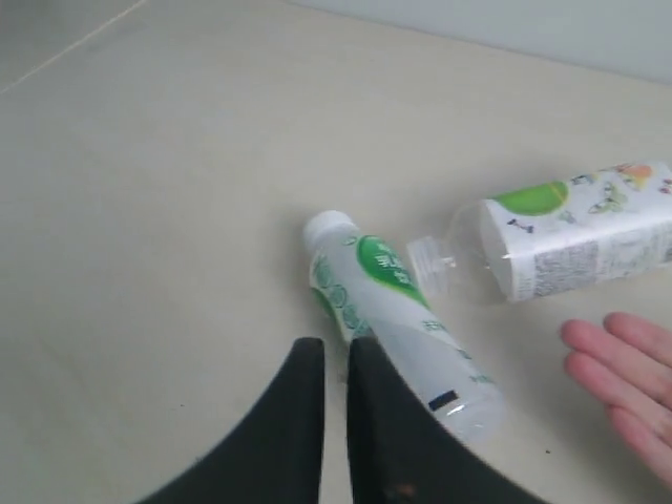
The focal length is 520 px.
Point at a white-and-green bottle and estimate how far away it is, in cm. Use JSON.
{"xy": [362, 284], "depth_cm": 32.0}
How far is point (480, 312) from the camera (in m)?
0.36
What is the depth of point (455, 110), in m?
0.52
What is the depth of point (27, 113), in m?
0.69
